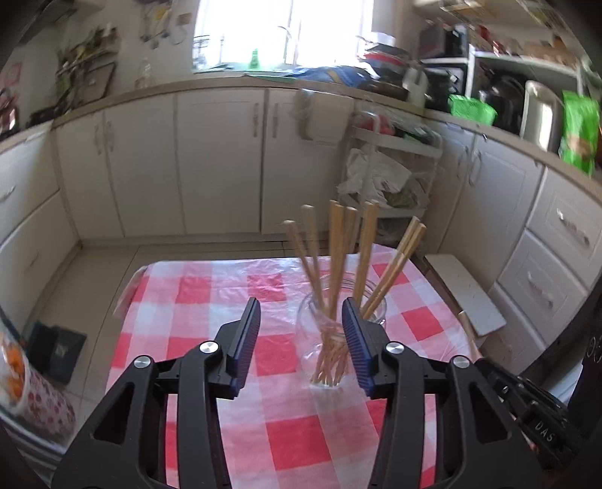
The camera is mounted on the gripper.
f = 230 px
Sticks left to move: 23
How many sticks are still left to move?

There are 23 sticks left to move.

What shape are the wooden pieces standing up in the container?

They are long, thin and straight, like rods.

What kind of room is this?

A kitchen with pale cabinets

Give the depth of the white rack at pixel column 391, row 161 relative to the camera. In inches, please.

30.2 inches

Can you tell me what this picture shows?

Two black gripper fingers reach toward a table where a clear glass container holds a bunch of thin wooden sticks, with pale cabinets and a cluttered counter behind.

